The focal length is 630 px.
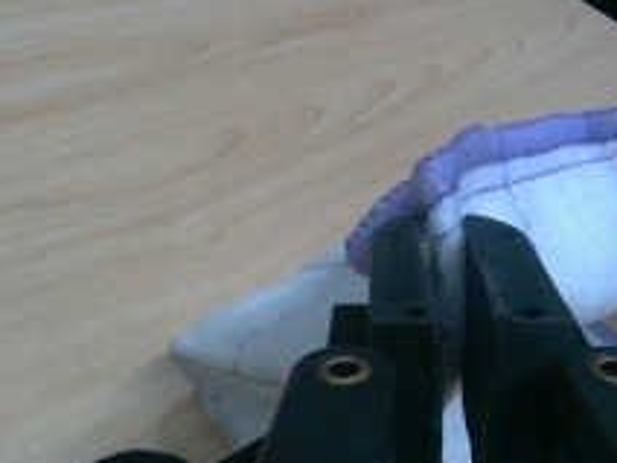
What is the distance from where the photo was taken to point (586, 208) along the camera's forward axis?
0.115m

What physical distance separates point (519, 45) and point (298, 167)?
0.198 metres

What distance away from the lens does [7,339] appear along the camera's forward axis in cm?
18.9

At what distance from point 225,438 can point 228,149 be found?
0.125 metres

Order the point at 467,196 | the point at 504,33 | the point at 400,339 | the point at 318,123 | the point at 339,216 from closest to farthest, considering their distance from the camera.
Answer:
the point at 400,339, the point at 467,196, the point at 339,216, the point at 318,123, the point at 504,33

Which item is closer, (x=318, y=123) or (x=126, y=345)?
(x=126, y=345)

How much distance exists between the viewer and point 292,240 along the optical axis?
23.3 centimetres

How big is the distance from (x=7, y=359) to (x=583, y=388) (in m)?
0.166

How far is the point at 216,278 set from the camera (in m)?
0.216

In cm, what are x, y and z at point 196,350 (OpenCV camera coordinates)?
(-3.0, 3.3, 17.9)

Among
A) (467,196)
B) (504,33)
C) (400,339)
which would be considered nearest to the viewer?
(400,339)

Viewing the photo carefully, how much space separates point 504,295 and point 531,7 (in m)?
0.402

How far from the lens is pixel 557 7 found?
432 mm

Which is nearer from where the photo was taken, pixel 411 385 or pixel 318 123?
pixel 411 385

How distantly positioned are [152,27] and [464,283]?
10.44 inches

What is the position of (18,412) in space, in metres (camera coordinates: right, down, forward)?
(-0.075, 0.048, 0.174)

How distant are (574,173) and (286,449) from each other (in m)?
0.087

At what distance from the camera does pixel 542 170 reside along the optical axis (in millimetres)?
113

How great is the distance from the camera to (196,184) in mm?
245

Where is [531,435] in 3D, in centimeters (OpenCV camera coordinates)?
(2.7, 2.4, 7.2)

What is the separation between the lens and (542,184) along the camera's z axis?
111 mm

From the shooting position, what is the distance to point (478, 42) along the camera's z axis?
371 millimetres
